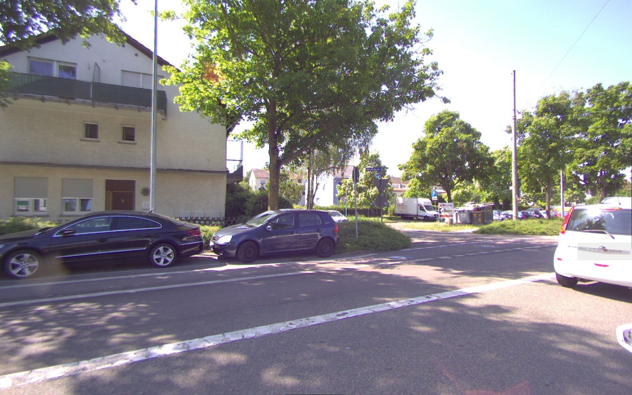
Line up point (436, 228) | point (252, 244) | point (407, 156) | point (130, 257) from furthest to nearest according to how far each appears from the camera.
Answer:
point (407, 156), point (436, 228), point (252, 244), point (130, 257)

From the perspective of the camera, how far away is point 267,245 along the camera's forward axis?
9.53 metres

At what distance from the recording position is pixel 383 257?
9543 mm

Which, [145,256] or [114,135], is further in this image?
[114,135]

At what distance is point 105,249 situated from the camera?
764 centimetres

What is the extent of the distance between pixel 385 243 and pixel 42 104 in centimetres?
1668

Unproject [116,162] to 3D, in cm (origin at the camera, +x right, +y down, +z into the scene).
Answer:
(-1023, -183, 1641)

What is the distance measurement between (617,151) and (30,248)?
121ft

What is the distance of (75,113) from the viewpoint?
15740mm

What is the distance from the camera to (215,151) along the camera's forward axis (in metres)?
18.2

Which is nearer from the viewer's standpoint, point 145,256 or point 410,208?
point 145,256

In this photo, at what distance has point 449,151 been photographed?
997 inches

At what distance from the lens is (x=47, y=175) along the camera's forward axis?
15.3m

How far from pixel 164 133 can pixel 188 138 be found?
3.86 ft

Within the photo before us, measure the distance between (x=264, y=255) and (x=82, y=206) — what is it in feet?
38.9

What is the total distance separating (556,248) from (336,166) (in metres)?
17.1

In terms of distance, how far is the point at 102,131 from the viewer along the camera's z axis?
1618 centimetres

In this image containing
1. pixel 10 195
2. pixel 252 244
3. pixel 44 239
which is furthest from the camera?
pixel 10 195

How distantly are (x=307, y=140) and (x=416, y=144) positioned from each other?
17423mm

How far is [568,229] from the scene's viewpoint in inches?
226

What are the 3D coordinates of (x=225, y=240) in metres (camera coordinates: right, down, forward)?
(-2.62, 1.10, 9.16)

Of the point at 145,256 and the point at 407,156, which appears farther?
the point at 407,156

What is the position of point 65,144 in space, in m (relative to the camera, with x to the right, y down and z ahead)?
(-12.20, -2.54, 15.59)
